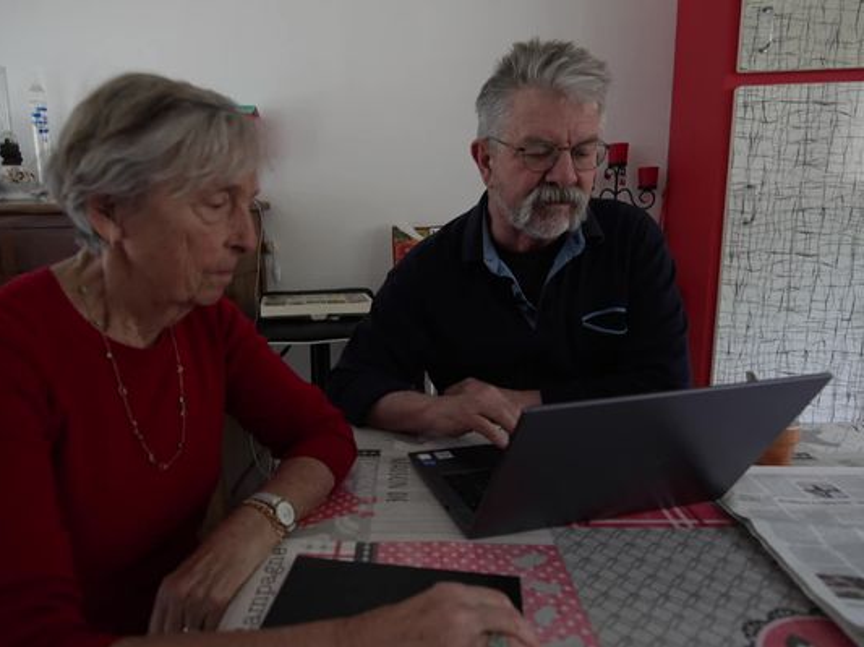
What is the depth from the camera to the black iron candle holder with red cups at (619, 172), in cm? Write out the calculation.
Edges: (605, 167), (659, 184)
Real span parallel to the image plane ≈ 24.2 cm
Apparent span = √((659 - 605)² + (184 - 167)²) = 57 px
Focal length ≈ 610 px
Depth = focal length · real span / apparent span = 610 · 24.2 / 57 = 259.0 cm
